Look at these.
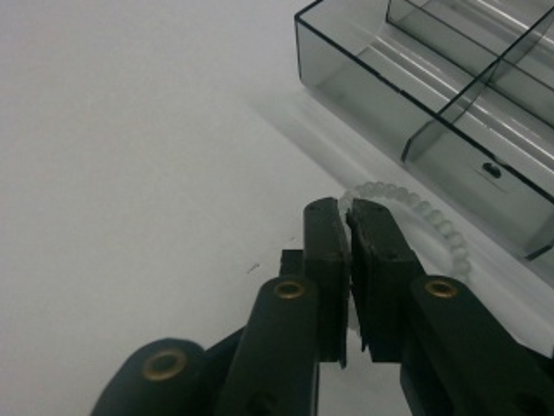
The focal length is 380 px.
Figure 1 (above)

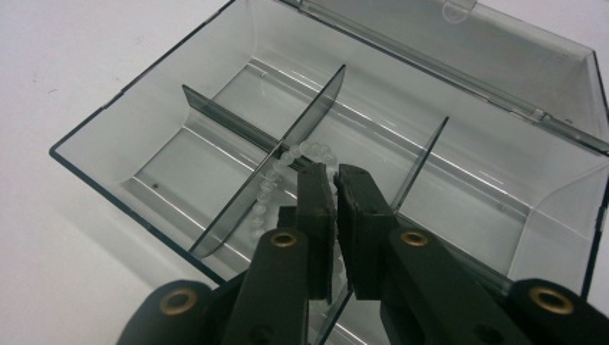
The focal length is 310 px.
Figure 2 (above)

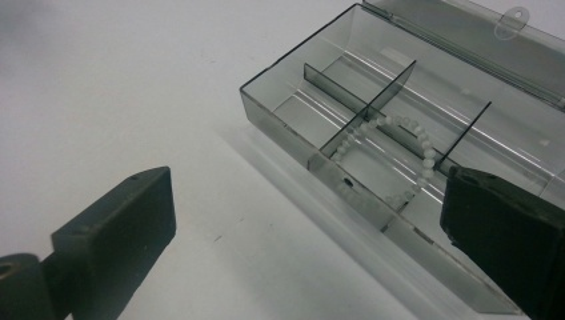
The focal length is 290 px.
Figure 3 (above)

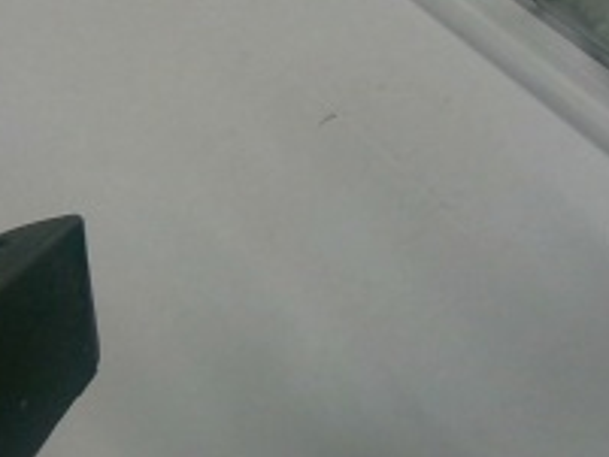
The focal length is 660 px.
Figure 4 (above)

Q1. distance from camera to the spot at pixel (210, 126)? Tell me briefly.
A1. Roughly 19.3 cm.

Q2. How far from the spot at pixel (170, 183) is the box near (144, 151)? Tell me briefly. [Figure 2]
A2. Around 2.0 cm, point to point.

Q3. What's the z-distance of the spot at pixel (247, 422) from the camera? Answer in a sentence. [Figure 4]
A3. The depth is 15.5 cm.

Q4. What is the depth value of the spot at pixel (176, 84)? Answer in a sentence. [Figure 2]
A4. The depth is 15.2 cm.

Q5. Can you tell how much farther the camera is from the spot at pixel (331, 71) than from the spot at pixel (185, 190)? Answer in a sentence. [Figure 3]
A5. I'd say 4.6 cm.

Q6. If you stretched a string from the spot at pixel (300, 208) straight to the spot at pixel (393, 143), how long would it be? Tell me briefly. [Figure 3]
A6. approx 8.4 cm

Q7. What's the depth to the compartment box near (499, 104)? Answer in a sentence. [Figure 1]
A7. It's 16.5 cm away.

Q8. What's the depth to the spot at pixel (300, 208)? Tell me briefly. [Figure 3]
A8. Somewhere near 19.3 cm.

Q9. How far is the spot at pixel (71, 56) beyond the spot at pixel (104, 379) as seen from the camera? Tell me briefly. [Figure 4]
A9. By about 4.6 cm.

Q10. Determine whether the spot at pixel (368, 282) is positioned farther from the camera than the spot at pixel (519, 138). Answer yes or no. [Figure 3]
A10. no

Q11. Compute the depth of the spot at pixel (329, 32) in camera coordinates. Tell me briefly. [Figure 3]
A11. Maybe 22.1 cm.

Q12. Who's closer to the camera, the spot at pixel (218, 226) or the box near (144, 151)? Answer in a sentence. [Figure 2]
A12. The closer one is the spot at pixel (218, 226).

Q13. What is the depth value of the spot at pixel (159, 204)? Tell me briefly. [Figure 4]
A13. 18.2 cm, roughly.

